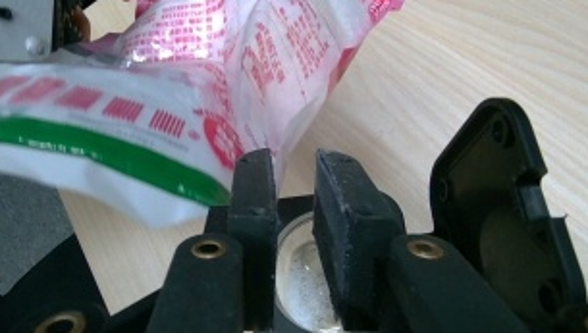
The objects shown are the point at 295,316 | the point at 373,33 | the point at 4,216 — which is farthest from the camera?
the point at 4,216

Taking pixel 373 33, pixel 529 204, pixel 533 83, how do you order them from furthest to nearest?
pixel 373 33 → pixel 533 83 → pixel 529 204

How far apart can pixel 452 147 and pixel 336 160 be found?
77 mm

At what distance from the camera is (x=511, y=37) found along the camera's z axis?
316 millimetres

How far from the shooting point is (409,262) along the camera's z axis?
69 millimetres

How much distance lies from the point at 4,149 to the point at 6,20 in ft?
0.186

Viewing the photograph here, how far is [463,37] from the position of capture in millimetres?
324

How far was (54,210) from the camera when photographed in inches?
42.50

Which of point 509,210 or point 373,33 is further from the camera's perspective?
point 373,33

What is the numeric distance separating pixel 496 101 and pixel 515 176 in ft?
0.082

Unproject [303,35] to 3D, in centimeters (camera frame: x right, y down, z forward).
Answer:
(0.4, -5.4, 17.1)

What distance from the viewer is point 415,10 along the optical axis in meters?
0.344

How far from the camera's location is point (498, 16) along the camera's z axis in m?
0.326

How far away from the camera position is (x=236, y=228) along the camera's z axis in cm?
7.5

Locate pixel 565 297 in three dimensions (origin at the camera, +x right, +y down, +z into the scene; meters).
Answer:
(0.065, 0.032, 0.107)

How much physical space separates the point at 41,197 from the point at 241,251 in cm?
125.0

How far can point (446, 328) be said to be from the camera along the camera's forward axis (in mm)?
55

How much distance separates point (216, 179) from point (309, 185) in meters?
0.171

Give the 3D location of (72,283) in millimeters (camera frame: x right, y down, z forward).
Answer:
(-226, 120, 409)

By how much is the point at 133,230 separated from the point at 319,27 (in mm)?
223

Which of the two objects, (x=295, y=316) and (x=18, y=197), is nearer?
(x=295, y=316)

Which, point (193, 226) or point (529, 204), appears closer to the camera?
point (529, 204)

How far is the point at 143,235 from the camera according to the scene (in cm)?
31.3
